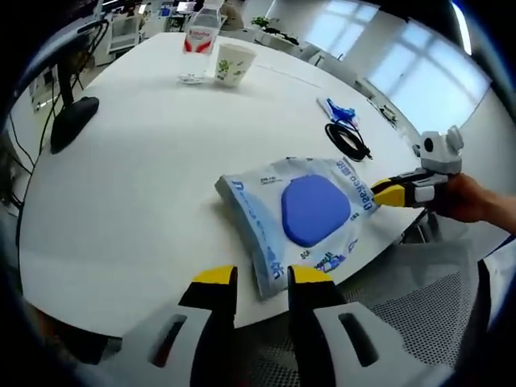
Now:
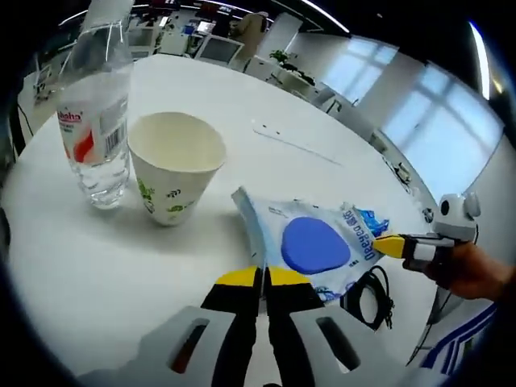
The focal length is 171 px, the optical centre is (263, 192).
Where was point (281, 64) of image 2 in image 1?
[264, 29]
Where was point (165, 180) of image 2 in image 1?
[240, 56]
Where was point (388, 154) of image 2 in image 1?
[375, 100]
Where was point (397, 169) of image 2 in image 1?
[382, 109]
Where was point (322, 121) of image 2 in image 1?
[304, 66]
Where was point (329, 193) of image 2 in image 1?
[310, 94]
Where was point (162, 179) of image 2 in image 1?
[239, 55]
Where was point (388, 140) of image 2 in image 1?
[374, 88]
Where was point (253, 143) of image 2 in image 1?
[259, 70]
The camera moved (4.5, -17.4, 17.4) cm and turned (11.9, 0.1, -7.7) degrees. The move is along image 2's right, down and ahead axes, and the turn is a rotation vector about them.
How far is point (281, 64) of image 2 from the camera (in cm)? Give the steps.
In image 1: (264, 29)
Lens distortion: too large to triangulate
Estimated depth ≈ 268.1 cm
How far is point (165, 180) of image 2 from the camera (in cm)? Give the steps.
In image 1: (240, 56)
Lens distortion: too large to triangulate
Estimated depth ≈ 8.6 cm
